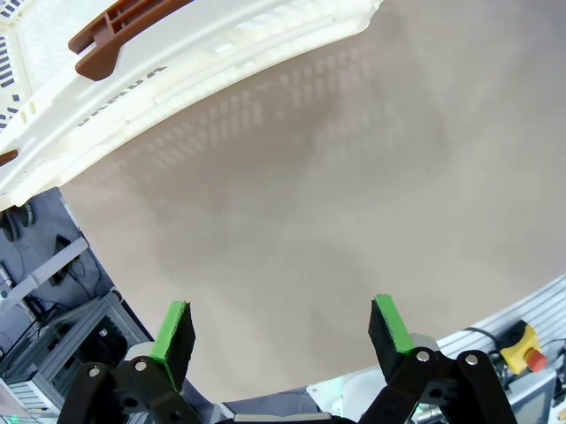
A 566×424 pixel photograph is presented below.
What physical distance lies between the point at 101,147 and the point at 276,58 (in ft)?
0.597

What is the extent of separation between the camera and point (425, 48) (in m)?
0.249

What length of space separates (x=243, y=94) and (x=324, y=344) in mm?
293

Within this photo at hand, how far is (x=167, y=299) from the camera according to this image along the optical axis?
1.183 feet

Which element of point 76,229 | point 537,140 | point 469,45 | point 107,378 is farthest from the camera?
point 76,229

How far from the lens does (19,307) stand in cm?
146.8

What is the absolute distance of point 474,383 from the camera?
2.92 inches

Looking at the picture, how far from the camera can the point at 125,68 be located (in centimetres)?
10.8

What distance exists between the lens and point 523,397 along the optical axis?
0.472 metres

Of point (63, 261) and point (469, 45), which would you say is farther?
point (63, 261)

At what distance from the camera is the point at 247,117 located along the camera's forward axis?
28.5cm

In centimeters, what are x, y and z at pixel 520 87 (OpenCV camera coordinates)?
(24.8, -13.6, 24.7)

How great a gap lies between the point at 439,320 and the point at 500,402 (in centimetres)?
31.7

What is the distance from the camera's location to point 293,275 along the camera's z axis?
0.335m

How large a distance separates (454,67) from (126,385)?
1.101 feet

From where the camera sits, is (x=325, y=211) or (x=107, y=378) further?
(x=325, y=211)

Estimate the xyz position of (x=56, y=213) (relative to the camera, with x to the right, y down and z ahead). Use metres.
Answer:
(-1.065, -0.019, 1.252)

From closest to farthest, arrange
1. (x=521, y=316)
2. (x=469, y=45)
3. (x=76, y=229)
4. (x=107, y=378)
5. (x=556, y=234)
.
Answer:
(x=107, y=378)
(x=469, y=45)
(x=556, y=234)
(x=521, y=316)
(x=76, y=229)

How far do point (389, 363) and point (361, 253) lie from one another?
8.79 inches

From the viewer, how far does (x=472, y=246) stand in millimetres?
310

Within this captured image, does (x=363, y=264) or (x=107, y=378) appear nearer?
(x=107, y=378)

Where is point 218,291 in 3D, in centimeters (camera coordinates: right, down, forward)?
(-7.1, 8.3, 35.0)

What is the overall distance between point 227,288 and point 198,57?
0.249 m
